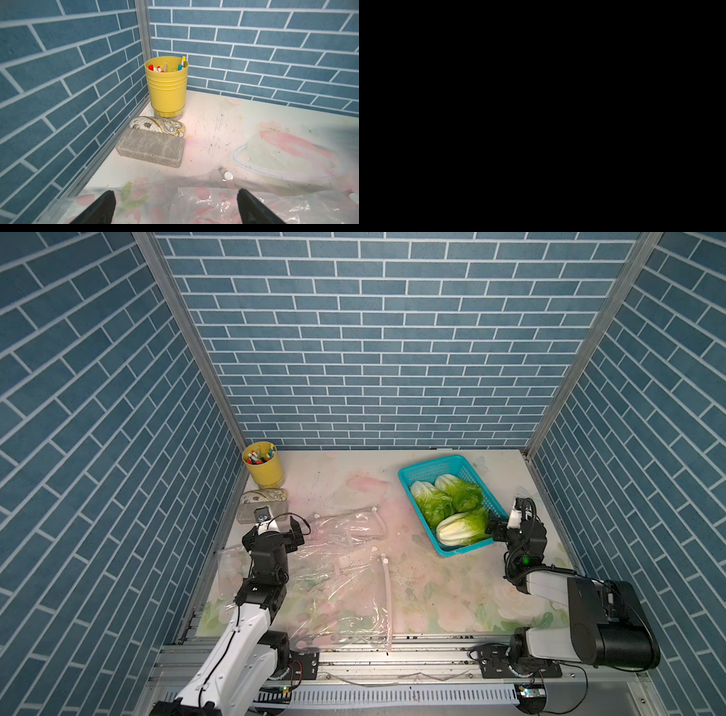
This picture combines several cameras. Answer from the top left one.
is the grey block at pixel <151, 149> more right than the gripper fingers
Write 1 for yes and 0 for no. 0
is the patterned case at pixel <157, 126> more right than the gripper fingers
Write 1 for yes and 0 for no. 0
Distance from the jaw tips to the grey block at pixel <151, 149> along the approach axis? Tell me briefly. Estimated 168 mm.
